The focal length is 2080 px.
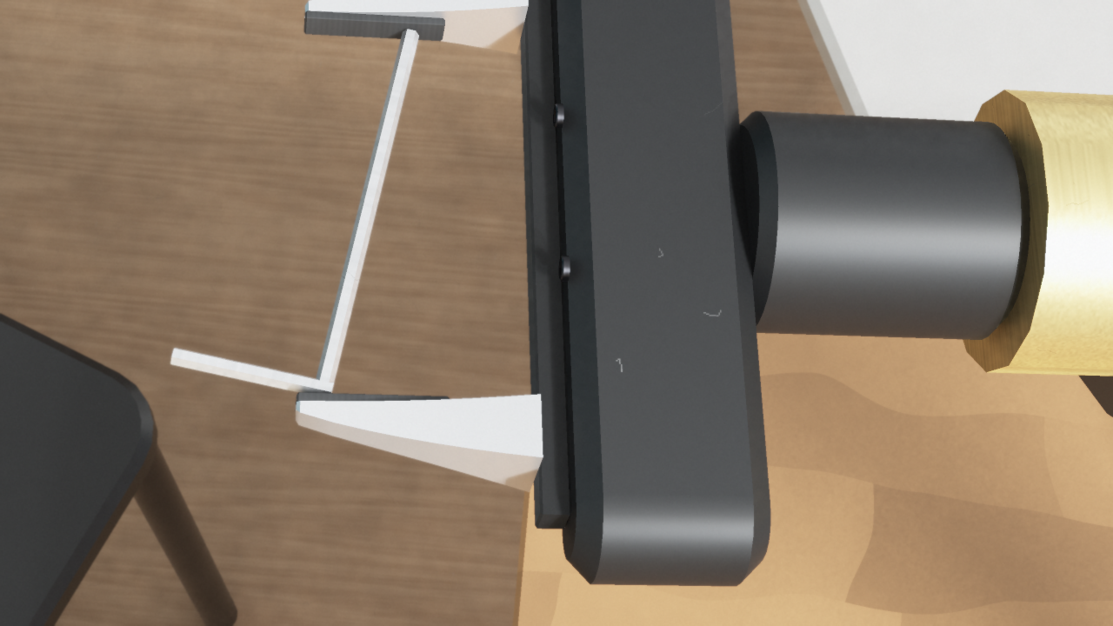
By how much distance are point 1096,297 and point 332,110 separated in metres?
1.45

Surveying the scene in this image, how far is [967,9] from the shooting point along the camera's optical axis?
134.2 cm

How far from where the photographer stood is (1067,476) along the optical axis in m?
0.77

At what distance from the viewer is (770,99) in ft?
6.01

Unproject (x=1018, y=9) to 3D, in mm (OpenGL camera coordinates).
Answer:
(298, 195, -1343)

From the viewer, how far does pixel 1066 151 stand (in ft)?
1.33

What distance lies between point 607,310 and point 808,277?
4.1 cm

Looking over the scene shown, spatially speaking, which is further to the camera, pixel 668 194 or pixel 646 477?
pixel 668 194

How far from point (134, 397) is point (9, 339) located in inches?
3.34

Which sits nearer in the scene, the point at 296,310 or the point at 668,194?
the point at 668,194

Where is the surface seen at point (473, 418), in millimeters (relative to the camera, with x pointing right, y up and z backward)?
(-16, -20, -389)

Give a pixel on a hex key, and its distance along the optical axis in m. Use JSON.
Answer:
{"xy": [351, 261], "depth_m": 0.405}

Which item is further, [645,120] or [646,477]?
[645,120]

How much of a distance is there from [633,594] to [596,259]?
0.37m

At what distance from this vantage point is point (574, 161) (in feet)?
1.35

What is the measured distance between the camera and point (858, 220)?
403 mm

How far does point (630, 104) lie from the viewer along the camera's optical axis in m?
0.41

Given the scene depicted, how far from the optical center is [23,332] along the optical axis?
1242 mm
